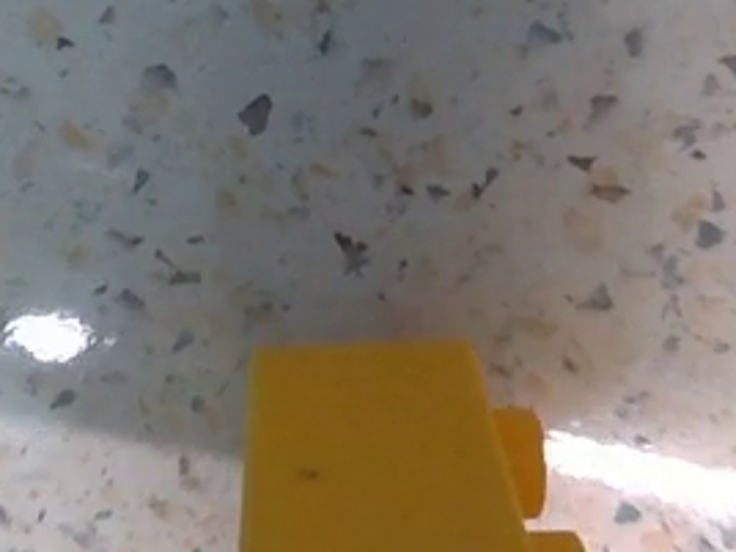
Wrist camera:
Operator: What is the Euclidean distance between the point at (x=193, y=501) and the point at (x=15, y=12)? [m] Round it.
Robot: The distance is about 0.05 m.
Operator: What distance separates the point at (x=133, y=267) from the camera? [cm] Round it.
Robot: Estimated at 10 cm.
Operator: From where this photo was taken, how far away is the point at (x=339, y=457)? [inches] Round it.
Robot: About 3 in from the camera.
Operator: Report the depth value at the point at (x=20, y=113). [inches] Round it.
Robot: That's 4 in.
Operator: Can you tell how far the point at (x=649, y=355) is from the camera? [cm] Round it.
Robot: 10 cm.
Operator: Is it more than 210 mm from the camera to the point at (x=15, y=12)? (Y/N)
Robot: N
